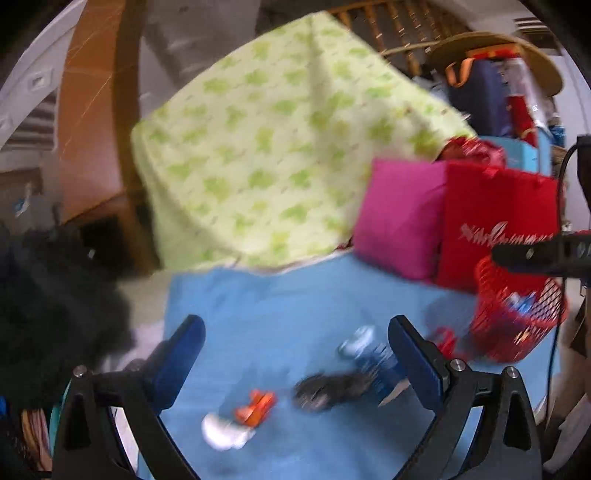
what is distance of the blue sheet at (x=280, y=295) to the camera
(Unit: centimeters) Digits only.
67.1

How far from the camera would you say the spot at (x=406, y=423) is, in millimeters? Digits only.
240

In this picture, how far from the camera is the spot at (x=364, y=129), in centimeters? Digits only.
77.4

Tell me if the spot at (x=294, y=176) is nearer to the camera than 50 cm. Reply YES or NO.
NO

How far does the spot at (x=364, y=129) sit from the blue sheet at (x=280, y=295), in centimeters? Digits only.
70.4

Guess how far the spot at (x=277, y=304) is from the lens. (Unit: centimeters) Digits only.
63.0

